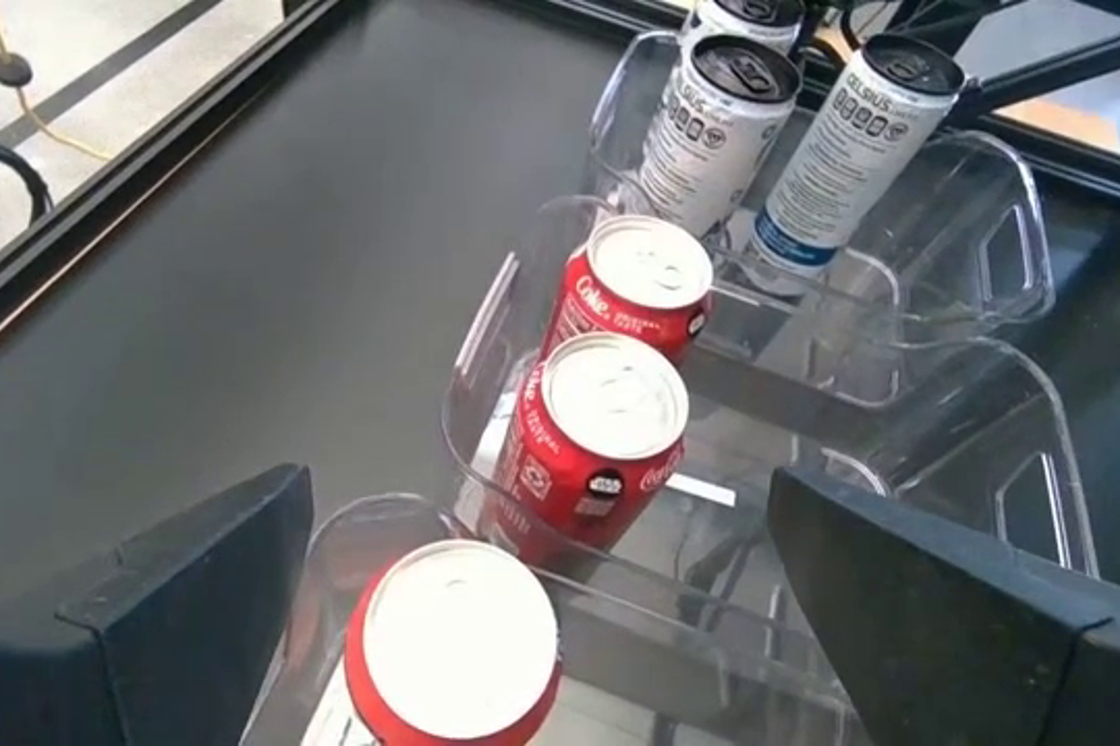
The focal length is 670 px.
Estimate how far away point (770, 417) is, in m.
0.403
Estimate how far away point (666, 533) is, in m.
0.352
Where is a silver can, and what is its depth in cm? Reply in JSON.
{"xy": [892, 96], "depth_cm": 35.0}
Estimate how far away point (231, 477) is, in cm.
34.1
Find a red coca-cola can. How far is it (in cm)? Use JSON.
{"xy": [639, 276], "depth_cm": 27.9}
